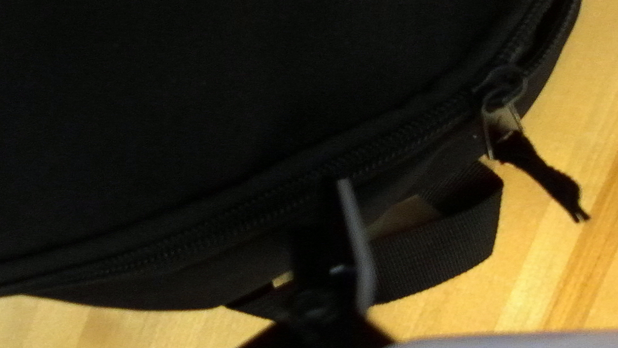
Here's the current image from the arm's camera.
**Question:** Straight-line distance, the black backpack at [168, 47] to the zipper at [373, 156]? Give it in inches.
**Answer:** ~2.3 in

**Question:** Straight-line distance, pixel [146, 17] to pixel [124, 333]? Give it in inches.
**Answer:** ~7.1 in

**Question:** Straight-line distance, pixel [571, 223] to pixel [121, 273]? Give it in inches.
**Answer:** ~7.1 in

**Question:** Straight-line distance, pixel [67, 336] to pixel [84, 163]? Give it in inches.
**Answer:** ~6.8 in

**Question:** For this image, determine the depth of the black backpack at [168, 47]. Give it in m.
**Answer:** ~0.153 m

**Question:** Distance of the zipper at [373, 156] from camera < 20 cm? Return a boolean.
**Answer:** true

